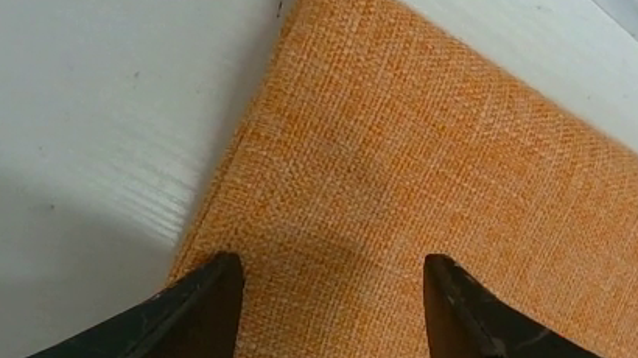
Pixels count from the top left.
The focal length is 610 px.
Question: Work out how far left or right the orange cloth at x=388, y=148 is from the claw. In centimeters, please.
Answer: 1.2cm right

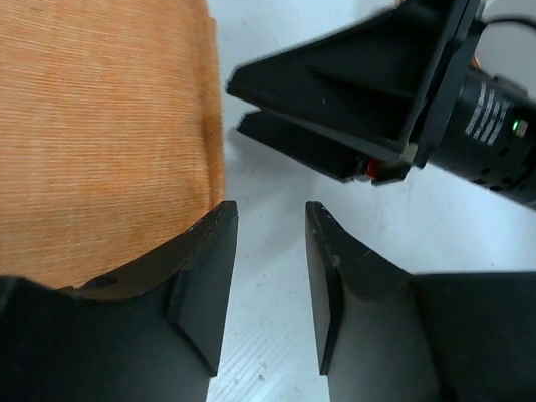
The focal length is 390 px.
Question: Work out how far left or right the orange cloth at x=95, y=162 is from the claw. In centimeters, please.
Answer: 9.1cm left

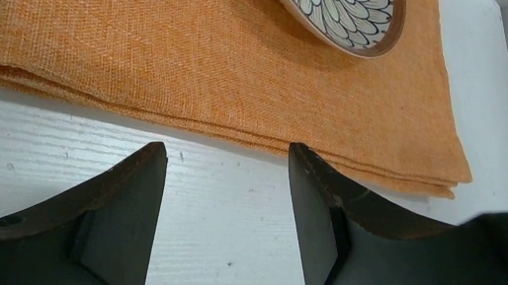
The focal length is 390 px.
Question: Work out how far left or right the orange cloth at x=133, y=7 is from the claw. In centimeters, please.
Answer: 5.7cm left

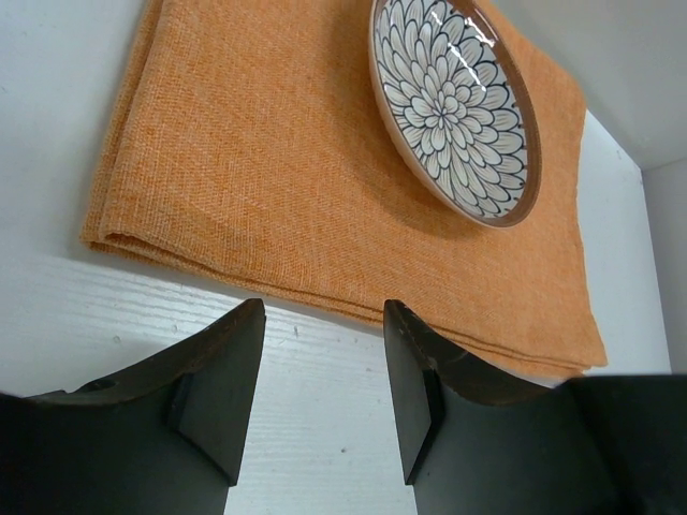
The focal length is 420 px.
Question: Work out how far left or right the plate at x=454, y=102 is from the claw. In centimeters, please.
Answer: 9.9cm right

